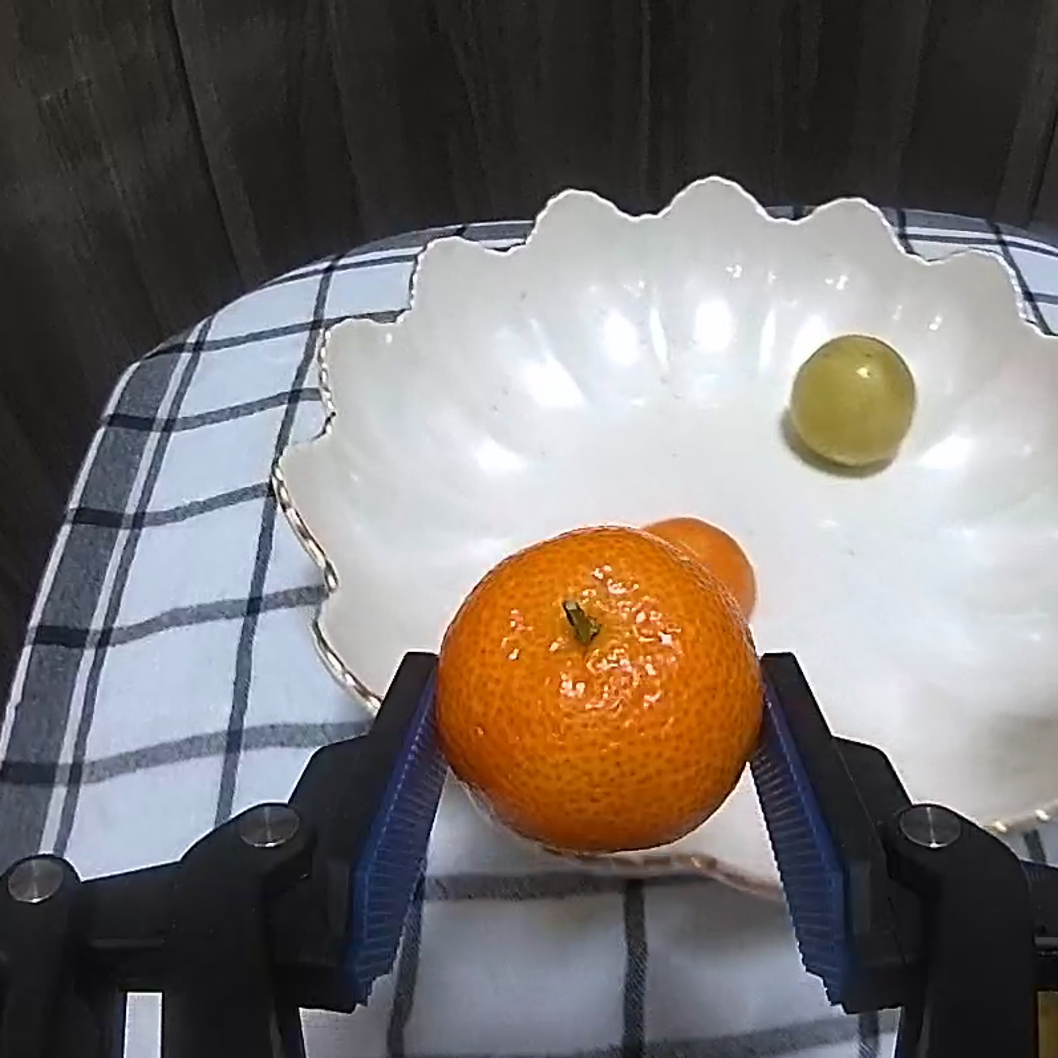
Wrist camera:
**Question:** A puck slides from the yellow-green grape @ 854,397 horizontally toward the right border of the image. Will it go over the image's central vertical line?
**Answer:** no

**Question:** Does moving the yellow-green grape @ 854,397 a short way to the left in the image take it farther from the big orange mandarin @ 595,667?
**Answer:** no

**Question:** Which of the yellow-green grape @ 854,397 or the big orange mandarin @ 595,667 leaves more empty space between itself and the bottom of the image?
**Answer:** the yellow-green grape

